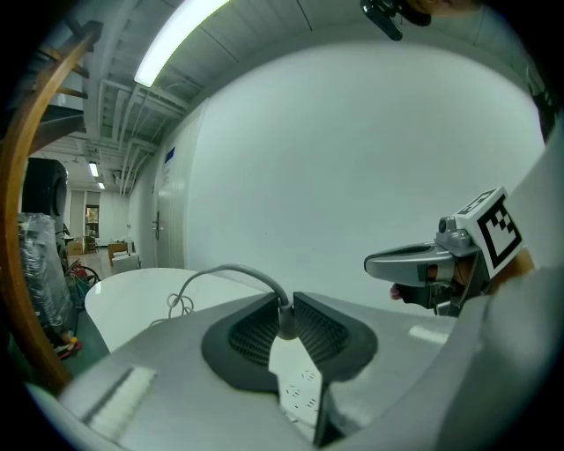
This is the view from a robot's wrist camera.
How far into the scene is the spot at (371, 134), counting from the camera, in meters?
About 0.344 m from the camera.
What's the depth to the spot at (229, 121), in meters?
0.633 m from the camera.
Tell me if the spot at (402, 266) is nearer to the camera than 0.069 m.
Nope.
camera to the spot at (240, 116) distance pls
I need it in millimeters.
Estimated at 596 mm.
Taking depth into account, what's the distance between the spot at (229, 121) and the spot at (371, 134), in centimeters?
74.4 cm or so.
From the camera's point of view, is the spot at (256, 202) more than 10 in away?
Yep.
